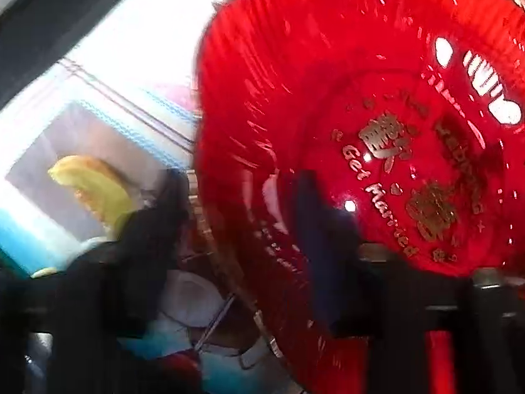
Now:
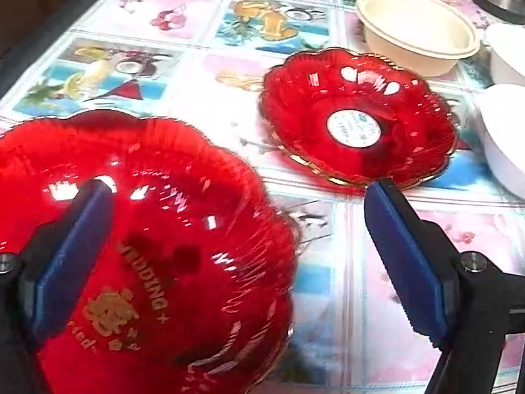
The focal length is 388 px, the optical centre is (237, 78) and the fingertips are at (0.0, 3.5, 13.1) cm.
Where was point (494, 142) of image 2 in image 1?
out of view
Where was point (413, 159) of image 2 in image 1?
out of view
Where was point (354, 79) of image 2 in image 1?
out of view
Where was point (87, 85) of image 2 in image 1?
out of view
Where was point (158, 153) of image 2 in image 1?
[502, 24]
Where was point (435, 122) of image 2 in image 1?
out of view
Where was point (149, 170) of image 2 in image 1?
[486, 39]
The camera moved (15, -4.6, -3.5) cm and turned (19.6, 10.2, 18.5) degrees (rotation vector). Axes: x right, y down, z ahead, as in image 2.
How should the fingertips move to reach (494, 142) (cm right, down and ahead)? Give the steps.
In image 1: out of view, so can't triangulate
Depth ~ 24.3 cm
Right of the camera ~ 19.4 cm
Down from the camera ~ 4.8 cm
Offset = (right, down, depth) - fingertips = (19.4, 4.8, 24.3) - (0.0, 3.5, 13.1) = (19.4, 1.3, 11.2) cm
Would closing now pinch that exact spot? no
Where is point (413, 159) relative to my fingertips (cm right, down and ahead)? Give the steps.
In image 1: out of view, so can't triangulate
Depth ~ 27.5 cm
Right of the camera ~ 13.7 cm
Down from the camera ~ 6.3 cm
Offset = (right, down, depth) - fingertips = (13.7, 6.3, 27.5) - (0.0, 3.5, 13.1) = (13.7, 2.8, 14.4) cm
Would closing now pinch that exact spot? no
